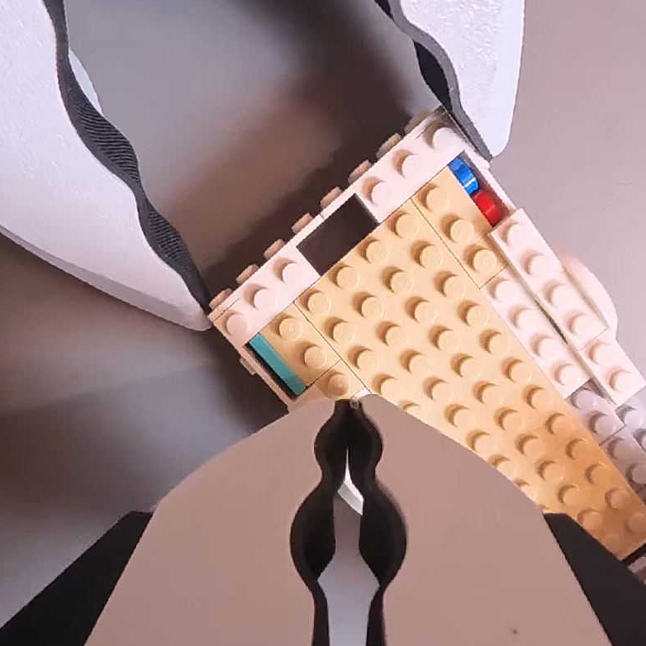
Q1. Is the distance from the camera to the spot at pixel 381,532 greater than the distance to the spot at pixel 18,363?
A1. No

Q2. nearer the camera? the spot at pixel 408,330 or the spot at pixel 4,72
A2. I'd say the spot at pixel 4,72.

Q3. Next, the distance between the spot at pixel 4,72 and the spot at pixel 586,125. Roughly is fine.
A3. I'd say 12 centimeters.

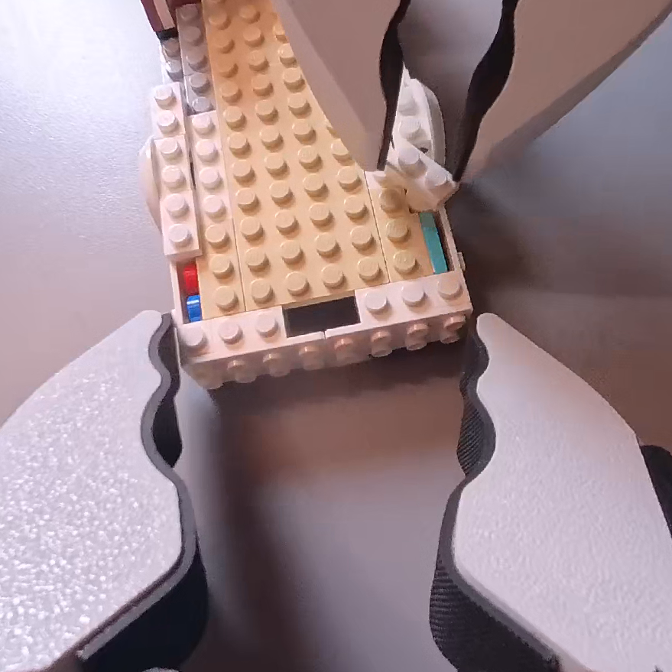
Q4. Is the distance from the camera to the spot at pixel 380,378 greater than the distance to the spot at pixel 128,76?
A4. No

Q5. nearer the camera? the spot at pixel 131,551 or the spot at pixel 596,224
A5. I'd say the spot at pixel 131,551.

Q6. Next, the distance between the spot at pixel 148,146 and the spot at pixel 128,76. Roughly is fine.
A6. I'd say 5 centimeters.

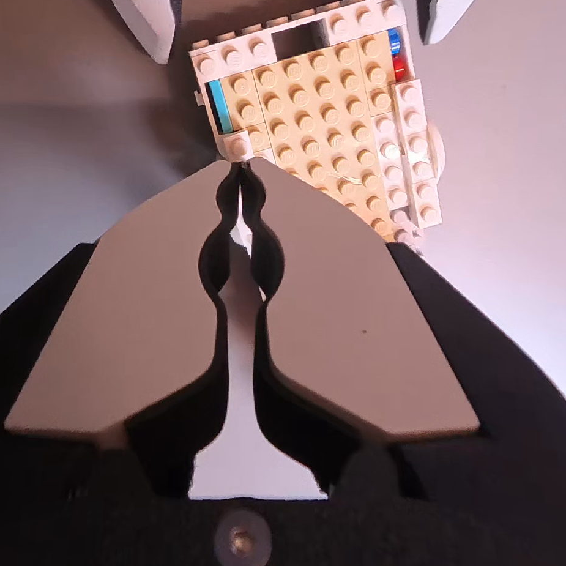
Q7. Is the distance from the camera to the spot at pixel 98,199 greater than the distance to the spot at pixel 439,265?
A7. No

Q8. nearer the camera? the spot at pixel 210,273 or the spot at pixel 199,428
A8. I'd say the spot at pixel 199,428.

Q9. Next, the distance between the spot at pixel 98,199 and the spot at pixel 199,428. Roughly is fine.
A9. I'd say 11 centimeters.

